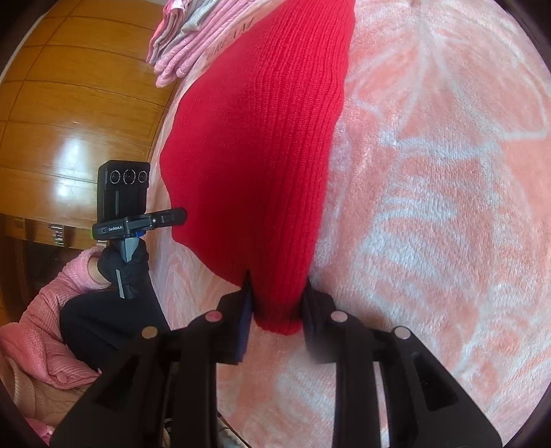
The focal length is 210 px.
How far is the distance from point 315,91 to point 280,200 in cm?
6.1

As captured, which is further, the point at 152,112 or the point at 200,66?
the point at 152,112

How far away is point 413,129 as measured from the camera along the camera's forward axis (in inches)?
3.38

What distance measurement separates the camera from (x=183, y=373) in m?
0.047

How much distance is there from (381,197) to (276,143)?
6.0 cm

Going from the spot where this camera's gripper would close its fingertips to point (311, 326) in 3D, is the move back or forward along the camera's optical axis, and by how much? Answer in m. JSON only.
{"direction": "back", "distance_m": 0.055}

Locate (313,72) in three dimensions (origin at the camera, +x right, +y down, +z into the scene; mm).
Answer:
(20, -82, 90)

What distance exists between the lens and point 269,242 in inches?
3.95

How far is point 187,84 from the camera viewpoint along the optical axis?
0.470m

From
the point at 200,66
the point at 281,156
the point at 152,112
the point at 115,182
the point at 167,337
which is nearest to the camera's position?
the point at 167,337

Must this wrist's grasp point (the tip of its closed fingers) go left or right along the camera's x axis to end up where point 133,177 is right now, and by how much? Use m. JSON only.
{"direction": "left", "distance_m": 0.178}

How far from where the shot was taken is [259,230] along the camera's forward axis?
0.337 ft

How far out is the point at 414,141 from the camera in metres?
0.086

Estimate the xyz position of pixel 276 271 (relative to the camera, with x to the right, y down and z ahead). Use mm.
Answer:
(0, 22, 99)

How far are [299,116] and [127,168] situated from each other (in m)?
0.224

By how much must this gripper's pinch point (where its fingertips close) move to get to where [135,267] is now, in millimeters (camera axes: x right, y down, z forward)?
(-209, 25, 127)

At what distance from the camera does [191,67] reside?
0.495 metres

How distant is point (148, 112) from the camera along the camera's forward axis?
136.6 cm

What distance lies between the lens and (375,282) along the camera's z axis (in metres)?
0.097

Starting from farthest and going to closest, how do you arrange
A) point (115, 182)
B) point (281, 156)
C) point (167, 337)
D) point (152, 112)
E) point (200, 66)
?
point (152, 112) > point (200, 66) > point (115, 182) > point (281, 156) > point (167, 337)

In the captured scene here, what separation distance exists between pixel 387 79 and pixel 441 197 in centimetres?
8.1

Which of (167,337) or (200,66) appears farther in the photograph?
(200,66)

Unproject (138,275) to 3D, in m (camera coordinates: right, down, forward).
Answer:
(-0.207, 0.074, 0.263)

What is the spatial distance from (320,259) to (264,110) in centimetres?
8.9

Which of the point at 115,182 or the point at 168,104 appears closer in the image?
the point at 115,182

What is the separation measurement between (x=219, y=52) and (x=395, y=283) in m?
0.523

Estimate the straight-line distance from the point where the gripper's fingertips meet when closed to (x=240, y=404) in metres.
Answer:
0.159
